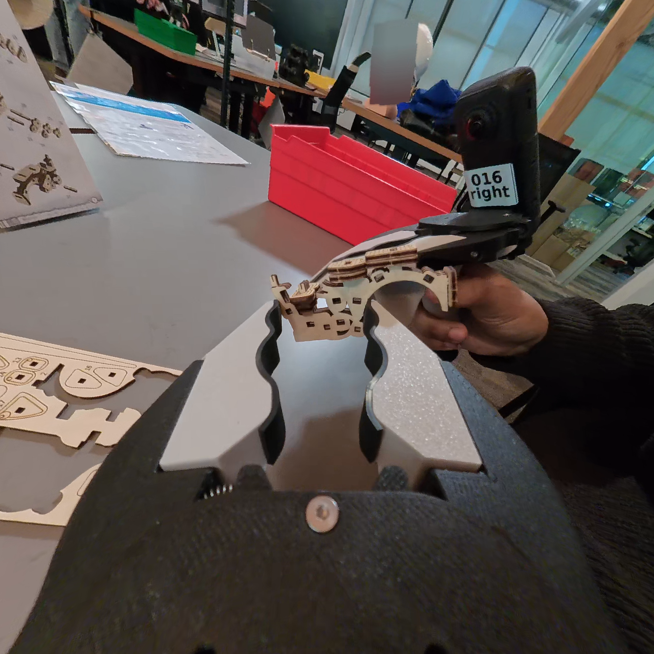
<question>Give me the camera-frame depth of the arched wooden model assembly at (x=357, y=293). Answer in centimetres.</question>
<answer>13.5 centimetres</answer>
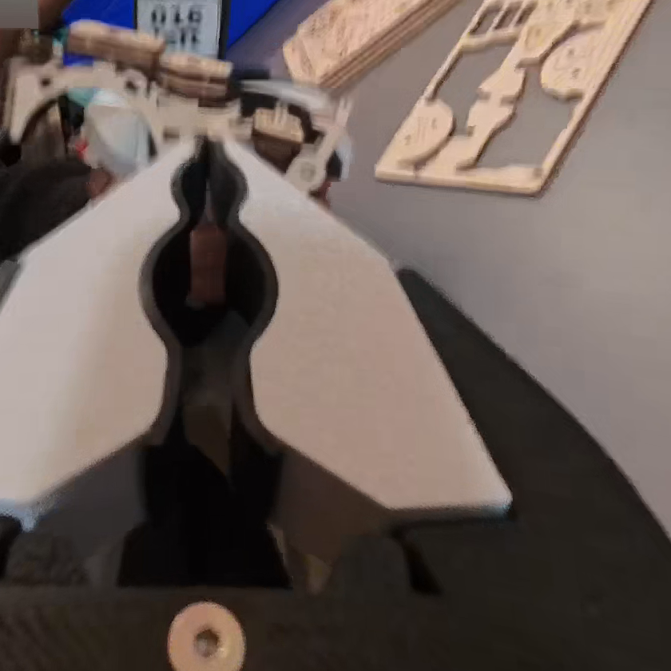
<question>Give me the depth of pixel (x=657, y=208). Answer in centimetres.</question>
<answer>23.4 centimetres</answer>
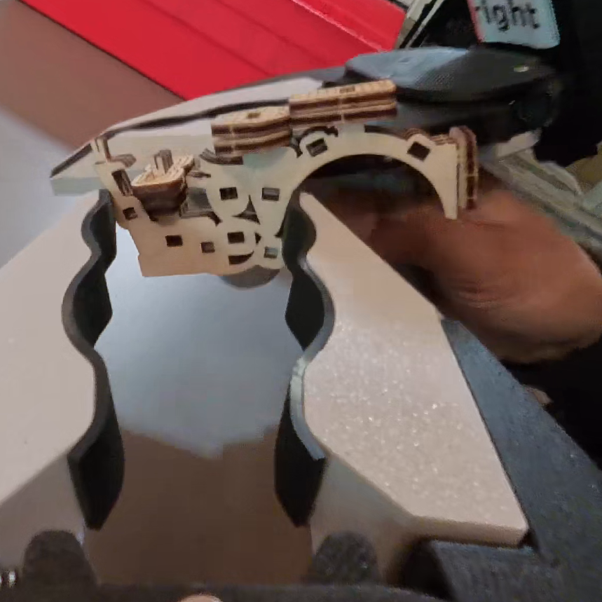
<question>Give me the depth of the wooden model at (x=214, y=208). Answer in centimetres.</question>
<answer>13.9 centimetres</answer>
